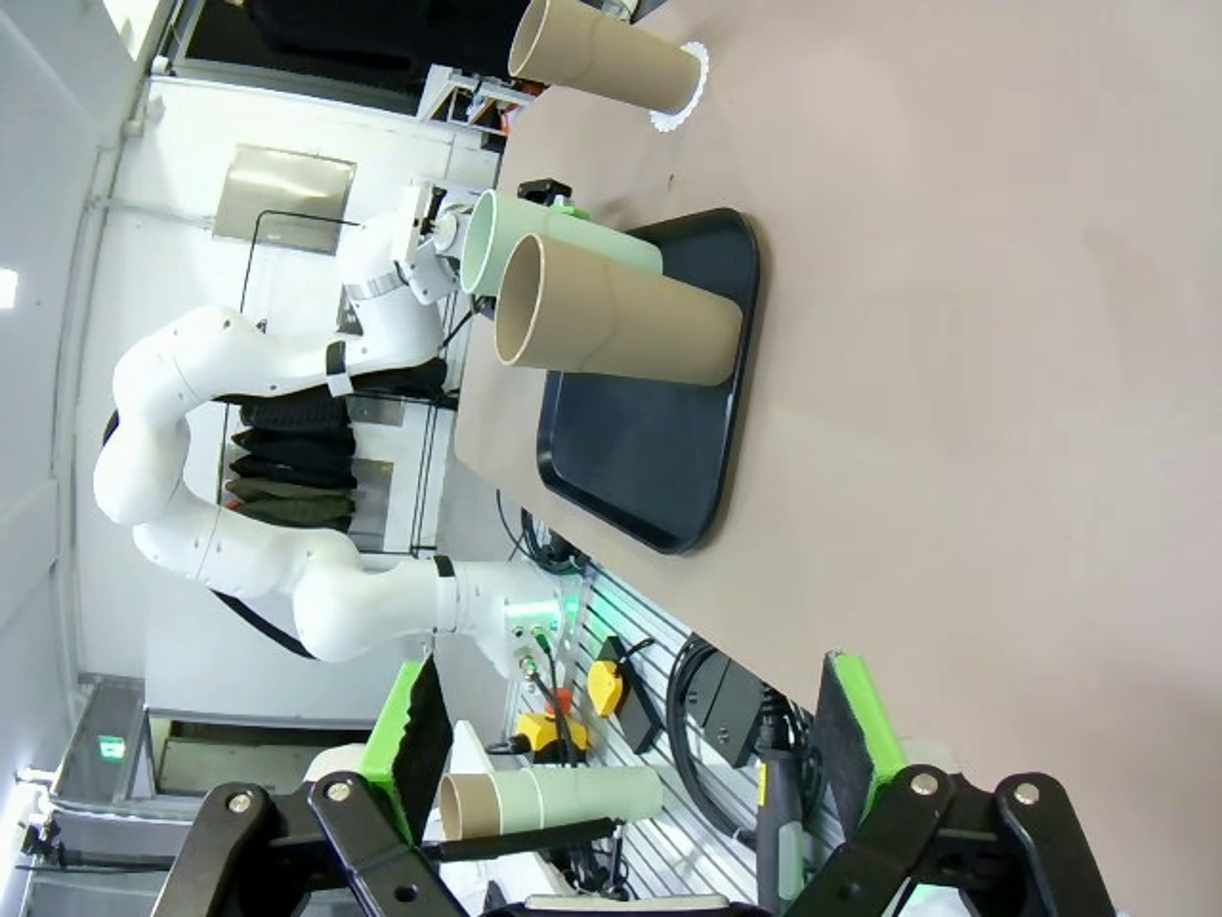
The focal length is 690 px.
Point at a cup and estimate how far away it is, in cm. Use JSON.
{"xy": [579, 310], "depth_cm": 40.2}
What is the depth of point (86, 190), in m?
2.780
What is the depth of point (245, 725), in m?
4.066
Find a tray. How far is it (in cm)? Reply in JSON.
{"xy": [634, 449], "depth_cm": 59.7}
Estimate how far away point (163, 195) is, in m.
3.266
